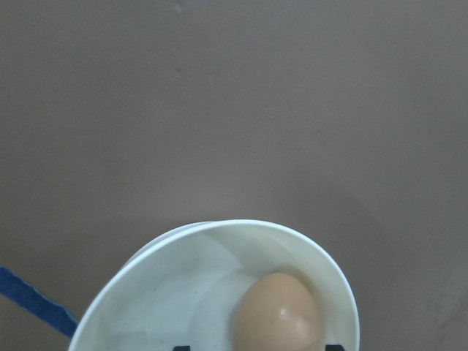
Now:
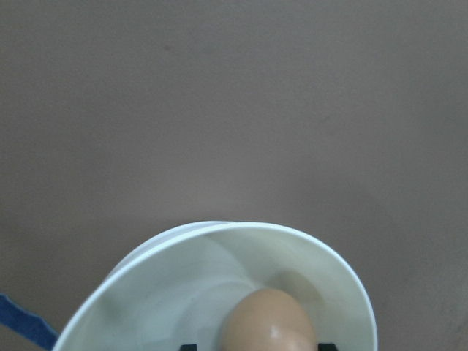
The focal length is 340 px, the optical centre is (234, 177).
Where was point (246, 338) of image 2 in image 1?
[246, 327]
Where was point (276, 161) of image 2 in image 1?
[273, 169]
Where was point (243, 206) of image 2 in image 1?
[243, 209]
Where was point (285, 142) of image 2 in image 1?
[281, 152]
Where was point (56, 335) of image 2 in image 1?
[77, 323]
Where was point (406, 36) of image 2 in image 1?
[391, 57]
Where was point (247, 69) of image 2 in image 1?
[248, 88]
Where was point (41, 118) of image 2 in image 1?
[68, 131]
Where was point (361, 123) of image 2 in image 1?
[350, 135]
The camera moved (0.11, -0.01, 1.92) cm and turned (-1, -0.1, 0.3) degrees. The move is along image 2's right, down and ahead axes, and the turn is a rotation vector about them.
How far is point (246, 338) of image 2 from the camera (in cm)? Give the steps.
Match in image 1: (246, 327)
Lens distortion: small
Without the rotation = (246, 327) rotated by (1, 0.1, -0.3) degrees = (247, 320)
Parallax in y = 320 − 338 = -18 px
Pixels from centre = 320 − 177 = 143 px
Depth = (focal length × move down − pixels from centre × move ahead) ÷ parallax = (340 × (-0.01) − 143 × 1.92) ÷ (-18) = (-3.4 − 274.56) ÷ (-18) = -277.96 ÷ (-18) = 15.4 cm
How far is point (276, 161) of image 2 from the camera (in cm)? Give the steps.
Match in image 1: (273, 169)
Lens distortion: small
Without the rotation = (273, 169) rotated by (1, 0.1, -0.3) degrees = (274, 163)
Parallax in x = 274 − 276 = -2 px, too small to triangulate
Depth by eye ≈ 16.5 cm
